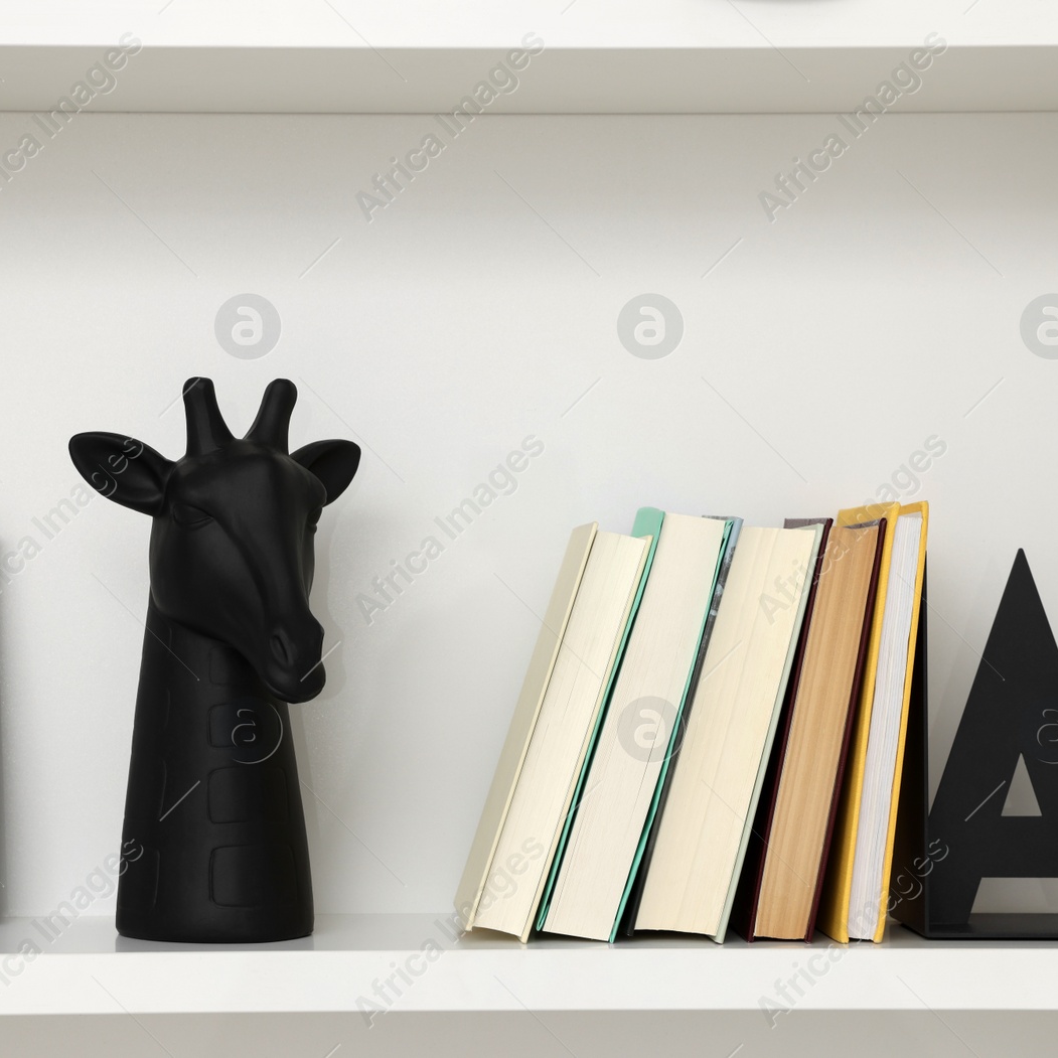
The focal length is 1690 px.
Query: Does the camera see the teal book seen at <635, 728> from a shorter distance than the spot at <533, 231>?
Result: yes
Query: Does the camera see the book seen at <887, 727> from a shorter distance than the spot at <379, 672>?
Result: yes
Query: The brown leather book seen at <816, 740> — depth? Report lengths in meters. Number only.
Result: 0.815
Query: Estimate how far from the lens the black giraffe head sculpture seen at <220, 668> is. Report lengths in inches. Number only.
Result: 32.7
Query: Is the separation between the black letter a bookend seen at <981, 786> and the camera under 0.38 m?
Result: no
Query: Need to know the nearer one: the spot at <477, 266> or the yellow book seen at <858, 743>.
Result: yellow book seen at <858, 743>
